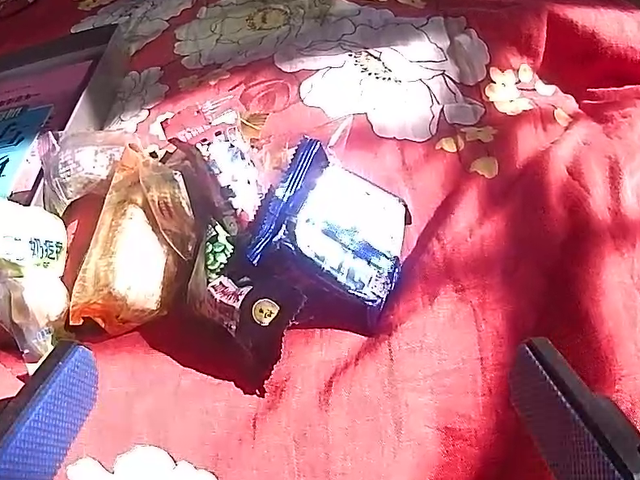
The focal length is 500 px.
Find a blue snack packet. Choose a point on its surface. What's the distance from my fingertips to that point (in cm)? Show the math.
Where the fingertips would meet: pixel (310, 335), depth ≈ 12.9 cm
Blue snack packet: pixel (328, 230), depth ≈ 20.6 cm
Forward = object depth - fingertip depth = 20.6 - 12.9 = 7.7 cm
Right of the fingertips ≈ 0.8 cm
Down from the fingertips ≈ -2.3 cm
Straight-line distance = √(forward² + right² + down²) = √(7.7² + 0.8² + (-2.3)²) = 8.1 cm
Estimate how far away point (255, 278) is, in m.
0.196
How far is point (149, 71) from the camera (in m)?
0.389
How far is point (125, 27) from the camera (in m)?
0.462
